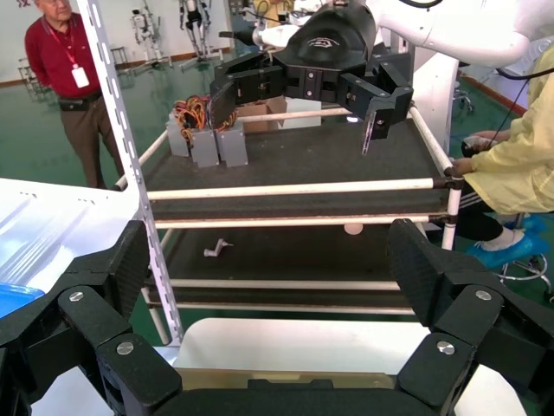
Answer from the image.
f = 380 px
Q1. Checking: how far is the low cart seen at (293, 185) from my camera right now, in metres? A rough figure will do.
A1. approximately 1.2 meters

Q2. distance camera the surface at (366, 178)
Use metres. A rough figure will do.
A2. approximately 1.2 meters

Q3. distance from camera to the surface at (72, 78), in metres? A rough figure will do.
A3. approximately 2.3 meters

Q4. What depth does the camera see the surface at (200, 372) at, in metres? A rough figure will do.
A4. approximately 0.6 meters

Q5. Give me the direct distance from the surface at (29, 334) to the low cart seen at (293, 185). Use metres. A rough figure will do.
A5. approximately 1.1 meters

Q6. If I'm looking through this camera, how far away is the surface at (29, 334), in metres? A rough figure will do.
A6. approximately 0.1 meters

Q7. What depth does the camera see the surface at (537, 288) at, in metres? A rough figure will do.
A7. approximately 2.0 meters

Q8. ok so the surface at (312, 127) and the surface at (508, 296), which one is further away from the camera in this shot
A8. the surface at (312, 127)

